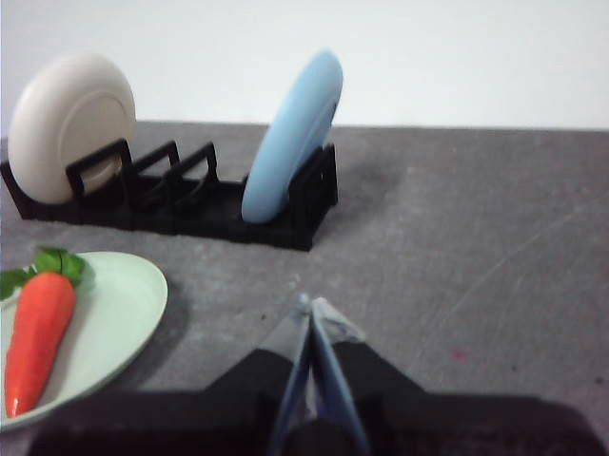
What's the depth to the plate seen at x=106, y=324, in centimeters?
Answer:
~37.5 cm
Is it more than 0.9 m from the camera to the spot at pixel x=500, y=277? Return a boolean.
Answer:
false
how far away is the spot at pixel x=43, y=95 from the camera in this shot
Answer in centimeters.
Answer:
~43.9 cm
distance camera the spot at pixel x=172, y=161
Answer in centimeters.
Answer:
~55.9 cm
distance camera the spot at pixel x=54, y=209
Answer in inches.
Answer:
~21.4 in
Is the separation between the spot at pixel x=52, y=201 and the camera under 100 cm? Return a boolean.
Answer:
true
